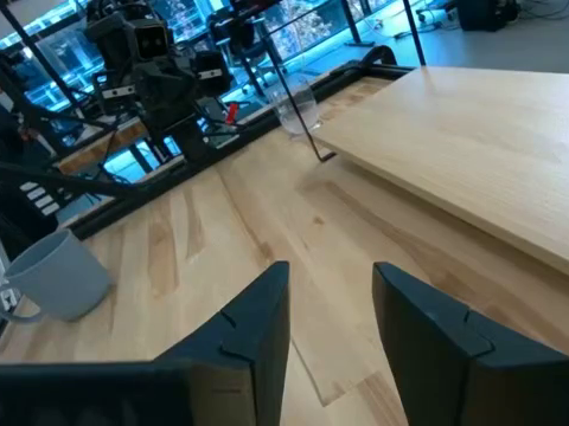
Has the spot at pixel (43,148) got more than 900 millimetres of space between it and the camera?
yes
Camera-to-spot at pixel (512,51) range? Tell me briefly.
The depth of the spot at pixel (512,51) is 2565 millimetres.
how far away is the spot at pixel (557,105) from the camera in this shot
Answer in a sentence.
The spot at pixel (557,105) appears at a camera distance of 317 millimetres.
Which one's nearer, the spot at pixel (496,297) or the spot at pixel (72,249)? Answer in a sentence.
Between the spot at pixel (496,297) and the spot at pixel (72,249), the one that comes first in depth is the spot at pixel (496,297).
